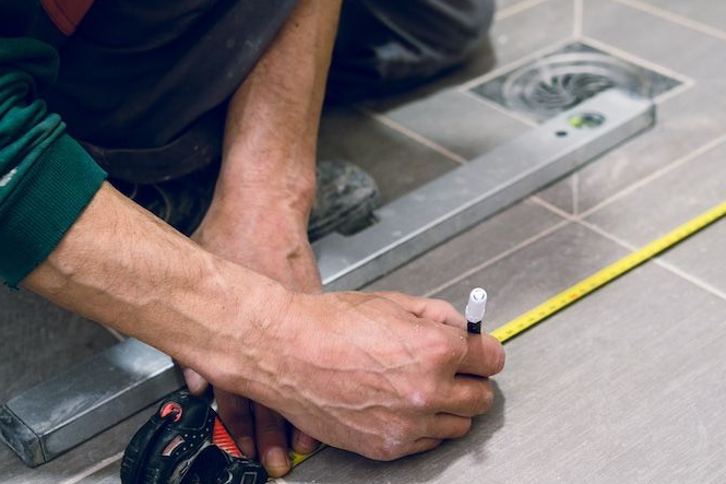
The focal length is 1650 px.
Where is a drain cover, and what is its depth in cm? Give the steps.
Location: (569, 81)
Opposite edges: (473, 90), (677, 81)
Size in the image = √((677 − 473)² + (90 − 81)²) = 204 px
True size ≈ 20.2 cm
Depth = focal length × true size ÷ size in the image = 1650 × 20.2 ÷ 204 = 163.4 cm
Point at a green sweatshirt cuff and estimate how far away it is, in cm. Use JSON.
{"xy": [37, 211], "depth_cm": 106.3}
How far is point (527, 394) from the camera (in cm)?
121.6
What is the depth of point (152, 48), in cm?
129.6
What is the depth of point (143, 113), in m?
1.311
